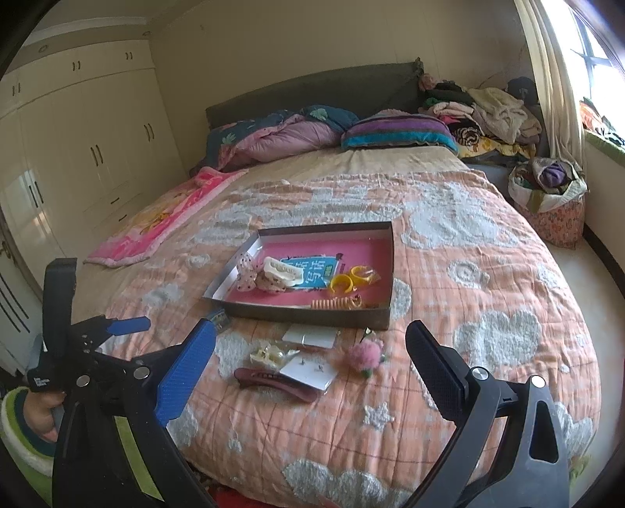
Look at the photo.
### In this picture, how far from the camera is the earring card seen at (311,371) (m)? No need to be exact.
0.27

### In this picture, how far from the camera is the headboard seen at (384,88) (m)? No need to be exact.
1.58

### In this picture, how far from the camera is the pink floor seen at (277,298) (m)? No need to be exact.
0.39

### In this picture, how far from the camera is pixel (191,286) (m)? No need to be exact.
0.48

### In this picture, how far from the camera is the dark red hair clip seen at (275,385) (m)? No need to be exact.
0.25

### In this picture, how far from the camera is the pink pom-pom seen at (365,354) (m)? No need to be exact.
0.25

